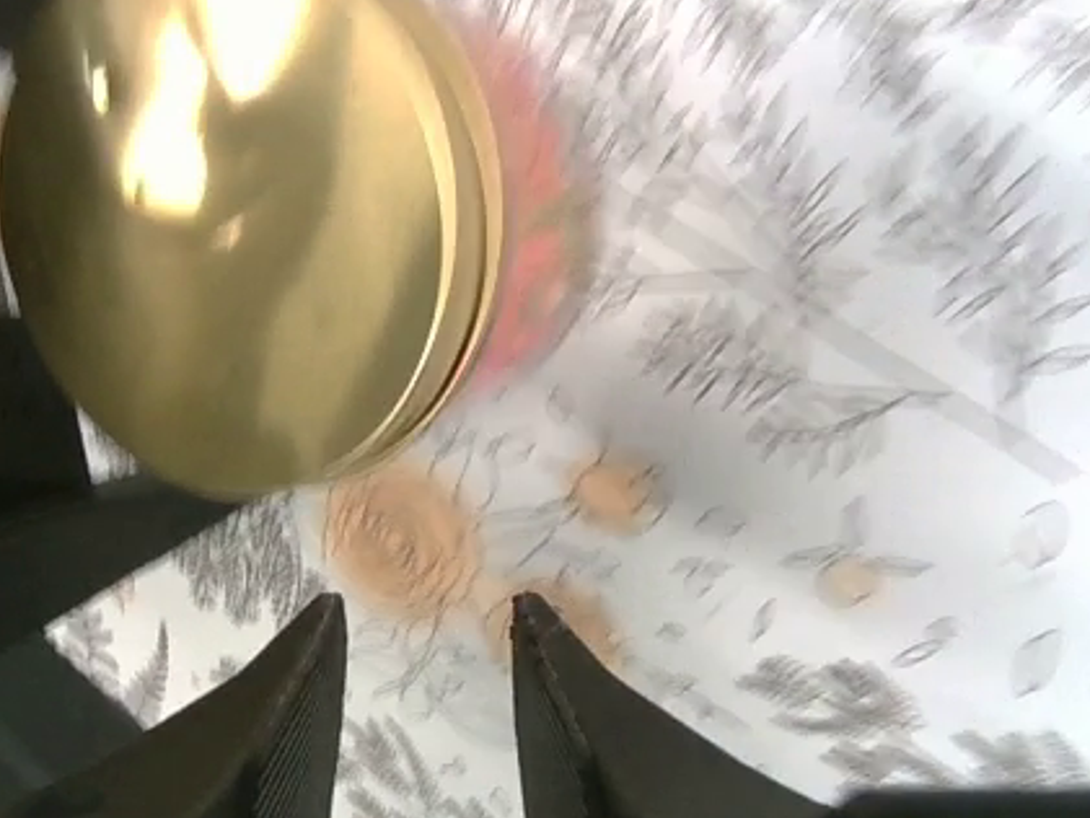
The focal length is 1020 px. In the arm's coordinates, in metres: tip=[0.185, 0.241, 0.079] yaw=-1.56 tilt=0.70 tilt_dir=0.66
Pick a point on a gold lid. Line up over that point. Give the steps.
Gold lid: pixel (242, 195)
Spot straight below the gripper: (587, 476)
Error right in the image ~ -0.027 m
Error up in the image ~ 0.058 m
Image right, in the arm's axes = (cos(yaw), sin(yaw)) = (cos(-1.56), sin(-1.56)) = (0.011, -1.000)
Image up, in the arm's axes = (-sin(yaw), cos(yaw)) = (1.000, 0.011)
Move = error right * image right + error up * image up = -0.027 * (0.011, -1.000) + 0.058 * (1.000, 0.011) = (0.058, 0.028) m
Goal = tip + move = (0.185, 0.241) + (0.058, 0.028) = (0.243, 0.269) m
Length of the move = sqrt(0.058**2 + 0.028**2) = 0.064 m
Already lined up (within 0.02 m)? 0.064 >= 0.02, so no
